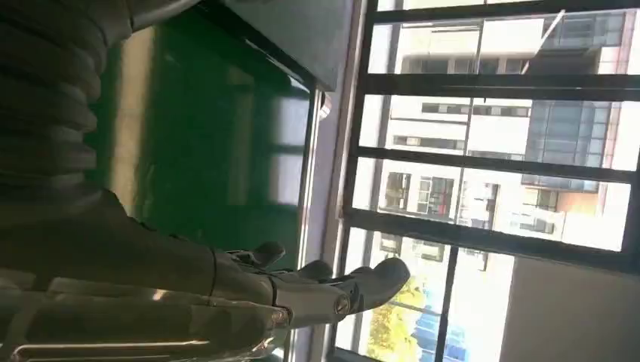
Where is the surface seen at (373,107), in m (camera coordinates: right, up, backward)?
(0.413, 0.586, -2.519)

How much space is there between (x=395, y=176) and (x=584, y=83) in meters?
1.25

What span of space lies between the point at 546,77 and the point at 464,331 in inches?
65.90

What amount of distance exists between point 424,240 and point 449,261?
204 mm

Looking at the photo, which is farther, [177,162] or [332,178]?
[332,178]

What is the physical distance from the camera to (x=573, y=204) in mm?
1890

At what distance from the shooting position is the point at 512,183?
6.745 feet

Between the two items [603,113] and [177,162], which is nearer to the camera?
[177,162]

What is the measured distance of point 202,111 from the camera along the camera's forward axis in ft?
1.46

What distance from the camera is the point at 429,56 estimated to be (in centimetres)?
243.4

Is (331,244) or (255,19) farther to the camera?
(331,244)

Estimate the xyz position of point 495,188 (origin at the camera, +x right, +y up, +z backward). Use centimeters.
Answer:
(112.9, -3.6, -209.6)

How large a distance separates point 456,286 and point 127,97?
219.1cm

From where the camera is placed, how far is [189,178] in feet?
1.42

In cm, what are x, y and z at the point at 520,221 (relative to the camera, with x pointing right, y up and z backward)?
(123.6, -23.6, -200.3)

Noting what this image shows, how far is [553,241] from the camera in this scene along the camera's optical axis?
187.9 cm

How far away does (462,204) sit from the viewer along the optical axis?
2168mm

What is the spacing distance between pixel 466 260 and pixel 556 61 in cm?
137.7

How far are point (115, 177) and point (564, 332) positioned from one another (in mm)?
2166

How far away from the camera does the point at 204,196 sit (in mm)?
463

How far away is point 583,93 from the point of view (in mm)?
1932
